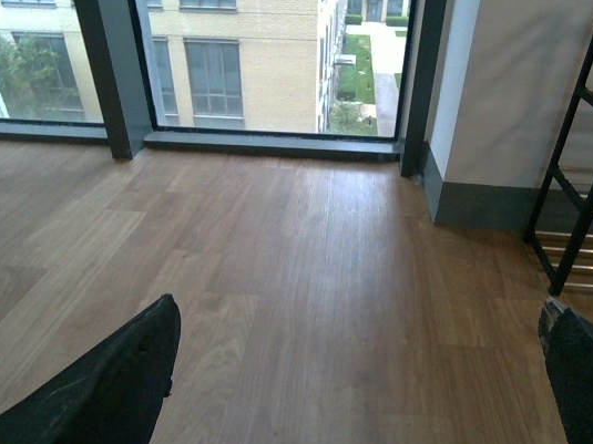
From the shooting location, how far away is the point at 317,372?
676 mm

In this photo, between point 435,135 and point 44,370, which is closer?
point 44,370

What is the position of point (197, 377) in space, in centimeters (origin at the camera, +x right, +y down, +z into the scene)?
(-14.8, 23.3, 67.2)

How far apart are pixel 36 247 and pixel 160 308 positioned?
3.401 feet

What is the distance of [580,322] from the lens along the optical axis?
3.30 inches

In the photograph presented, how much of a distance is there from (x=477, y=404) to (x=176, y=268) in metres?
0.59

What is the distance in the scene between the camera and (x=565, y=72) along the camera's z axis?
787mm

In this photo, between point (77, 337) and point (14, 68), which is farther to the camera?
point (14, 68)

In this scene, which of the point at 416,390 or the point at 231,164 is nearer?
the point at 416,390

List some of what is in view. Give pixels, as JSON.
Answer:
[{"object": "large window", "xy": [239, 35]}]

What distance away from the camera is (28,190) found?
1210mm

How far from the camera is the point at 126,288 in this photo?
85.2 cm

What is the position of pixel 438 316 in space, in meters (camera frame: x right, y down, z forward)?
(0.249, 0.165, 0.766)

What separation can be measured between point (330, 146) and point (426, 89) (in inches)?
15.15

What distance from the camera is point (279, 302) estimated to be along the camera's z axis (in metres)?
0.80

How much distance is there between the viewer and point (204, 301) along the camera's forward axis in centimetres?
81.1

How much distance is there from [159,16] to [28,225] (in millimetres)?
725

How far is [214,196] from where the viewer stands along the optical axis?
116.1cm
